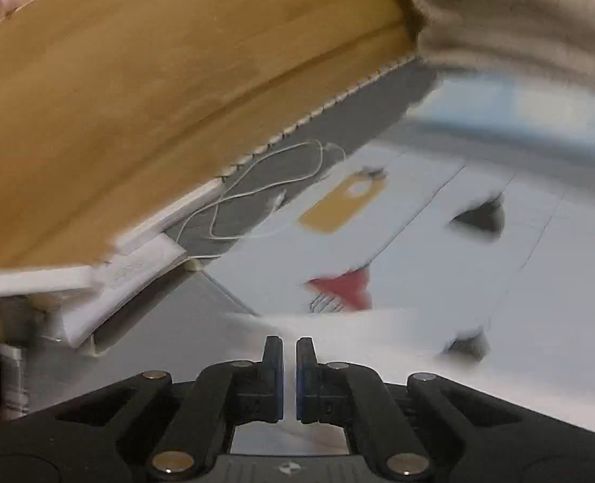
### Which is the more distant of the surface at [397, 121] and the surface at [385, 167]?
surface at [397, 121]

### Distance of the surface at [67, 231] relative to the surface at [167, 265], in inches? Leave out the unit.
8.2

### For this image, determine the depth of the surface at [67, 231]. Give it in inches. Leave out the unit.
20.1

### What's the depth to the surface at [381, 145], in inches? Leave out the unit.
20.5

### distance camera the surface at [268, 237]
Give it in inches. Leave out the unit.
17.3

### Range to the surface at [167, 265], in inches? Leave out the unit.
16.8

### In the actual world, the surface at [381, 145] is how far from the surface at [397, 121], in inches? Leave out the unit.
2.8

